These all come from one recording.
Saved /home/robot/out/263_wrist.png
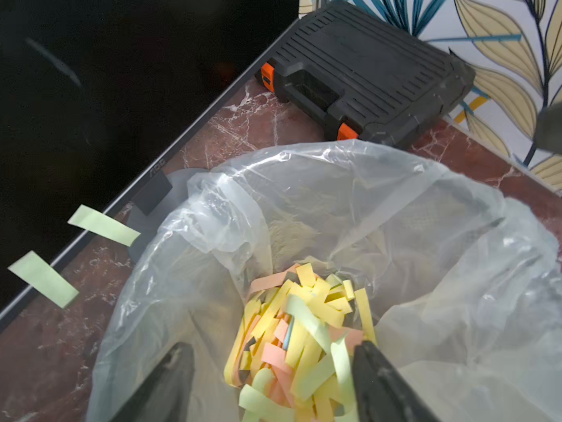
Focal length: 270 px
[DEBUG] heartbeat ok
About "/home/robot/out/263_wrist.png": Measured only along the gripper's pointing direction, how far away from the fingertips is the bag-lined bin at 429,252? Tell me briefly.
About 96 millimetres.
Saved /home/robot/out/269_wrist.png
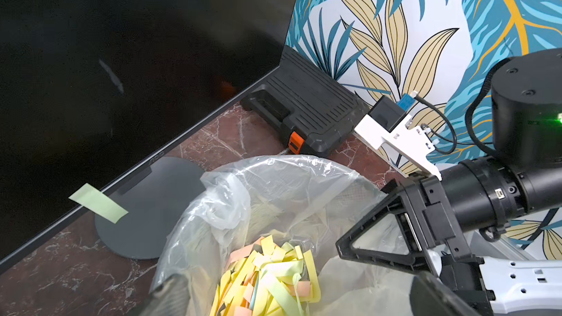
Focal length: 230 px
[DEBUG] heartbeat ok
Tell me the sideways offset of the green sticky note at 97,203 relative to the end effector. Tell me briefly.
Looks like 233 millimetres to the left.
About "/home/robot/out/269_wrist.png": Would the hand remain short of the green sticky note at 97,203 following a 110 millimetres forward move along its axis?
yes
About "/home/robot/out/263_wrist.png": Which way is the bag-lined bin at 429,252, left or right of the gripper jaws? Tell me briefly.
Right, judging by the image.
